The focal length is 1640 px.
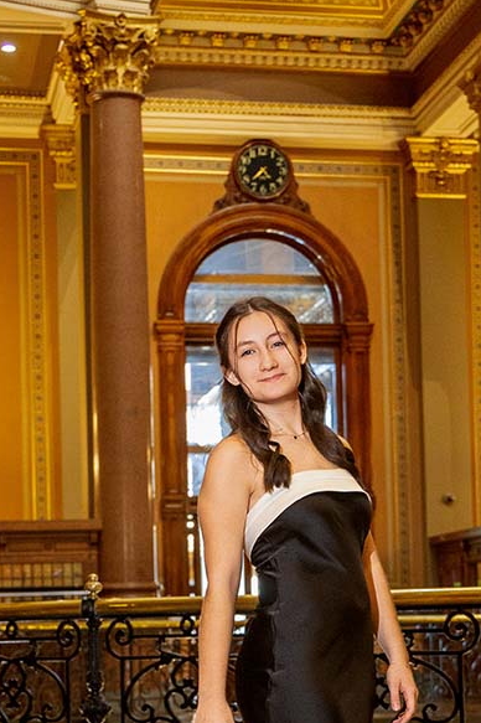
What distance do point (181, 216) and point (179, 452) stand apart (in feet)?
8.46

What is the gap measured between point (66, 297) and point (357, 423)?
3509 mm

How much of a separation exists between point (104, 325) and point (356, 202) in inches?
225

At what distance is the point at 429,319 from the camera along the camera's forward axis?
1817 cm

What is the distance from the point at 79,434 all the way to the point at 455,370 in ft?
13.8

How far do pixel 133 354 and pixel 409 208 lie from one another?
606 centimetres

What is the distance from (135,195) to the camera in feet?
45.4

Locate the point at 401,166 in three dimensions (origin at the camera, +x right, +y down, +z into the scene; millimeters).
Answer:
(1811, -2189, 18603)

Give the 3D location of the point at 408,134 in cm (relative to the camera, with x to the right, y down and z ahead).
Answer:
(188, -254, 1851)

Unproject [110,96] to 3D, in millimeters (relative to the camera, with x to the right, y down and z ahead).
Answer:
(-1077, -2207, 13917)

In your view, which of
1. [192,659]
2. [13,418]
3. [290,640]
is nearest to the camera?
[290,640]

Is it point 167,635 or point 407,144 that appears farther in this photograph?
point 407,144

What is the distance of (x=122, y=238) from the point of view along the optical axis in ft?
44.9

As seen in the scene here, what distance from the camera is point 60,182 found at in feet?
57.9

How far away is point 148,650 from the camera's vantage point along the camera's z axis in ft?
42.6

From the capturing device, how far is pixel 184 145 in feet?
59.5

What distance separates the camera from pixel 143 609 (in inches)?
276

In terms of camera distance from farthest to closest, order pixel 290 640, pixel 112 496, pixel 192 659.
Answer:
pixel 112 496
pixel 192 659
pixel 290 640

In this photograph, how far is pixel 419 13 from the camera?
1714 centimetres

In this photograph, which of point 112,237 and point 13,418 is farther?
point 13,418

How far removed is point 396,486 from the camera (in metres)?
18.1

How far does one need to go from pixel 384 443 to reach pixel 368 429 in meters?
0.24

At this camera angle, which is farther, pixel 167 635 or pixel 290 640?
pixel 167 635
